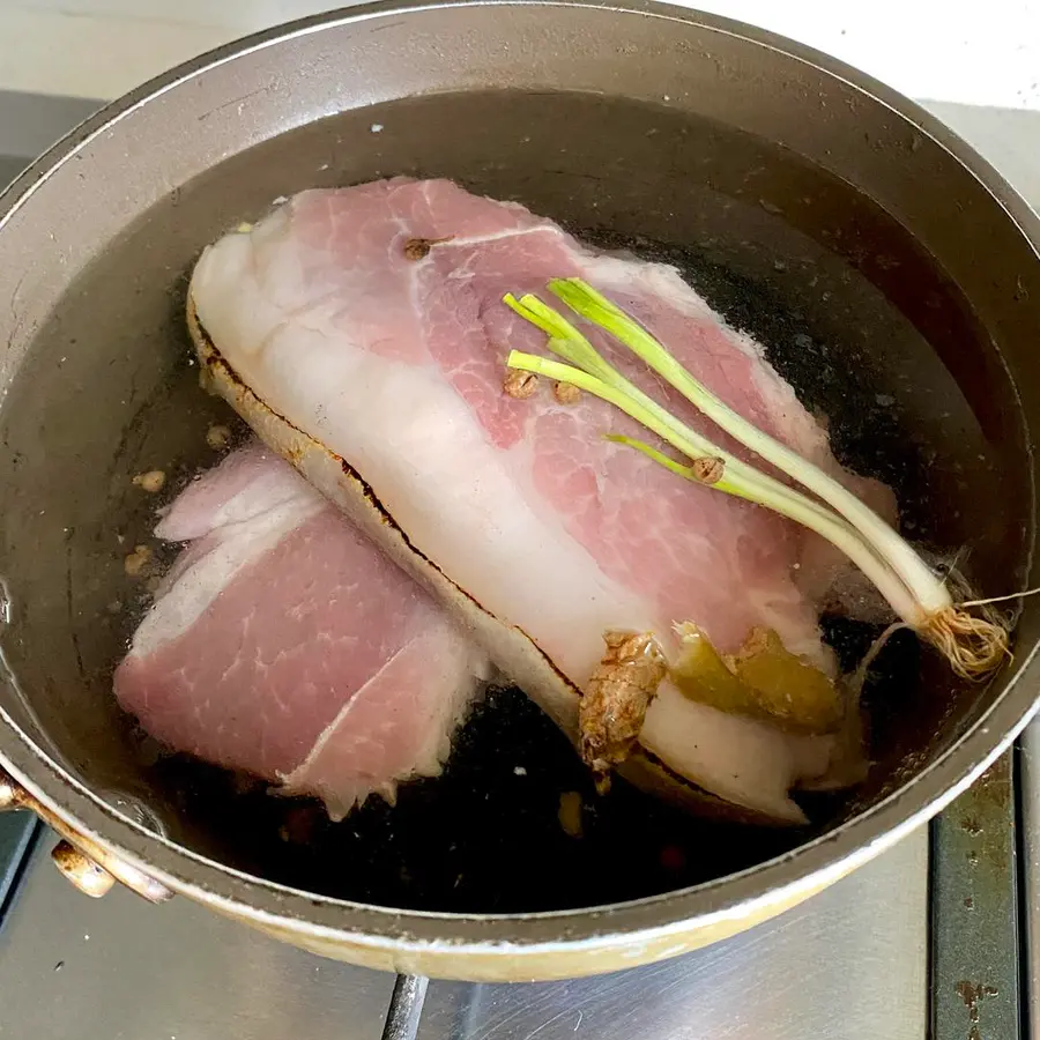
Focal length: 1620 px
Operator: In terms of distance to the camera, which is greater: the scallion white root at (x=751, y=483) or the spot at (x=949, y=22)?
Robot: spot at (x=949, y=22)
Operator: camera to the spot at (x=869, y=210) distance pls
Measure in centimeters.
Robot: 40.4
Operator: How far is the white layer of fat at (x=474, y=489) from where the picture was taken, in centimeters?
Robot: 35.6
Operator: is the spot at (x=863, y=21) closer than 67 centimetres to the camera
Robot: Yes
Operator: Length of the straight line joining the white layer of fat at (x=474, y=489) and the scallion white root at (x=751, y=483), in centimeters?
Robot: 6.1
Operator: Looking at this photo, what's the depth of the spot at (x=771, y=625), in centimeters?
Robot: 34.8
